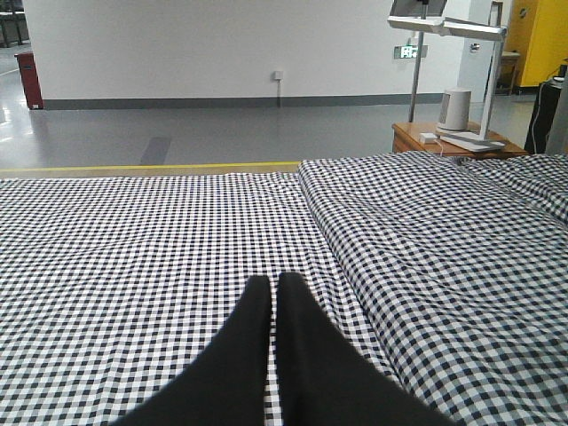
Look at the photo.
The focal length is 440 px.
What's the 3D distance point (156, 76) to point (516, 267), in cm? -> 430.0
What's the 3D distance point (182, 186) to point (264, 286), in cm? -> 130.4
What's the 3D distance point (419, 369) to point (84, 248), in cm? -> 77.3
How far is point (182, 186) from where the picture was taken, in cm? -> 138.4
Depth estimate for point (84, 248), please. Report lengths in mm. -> 1033
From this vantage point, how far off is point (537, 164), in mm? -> 1450
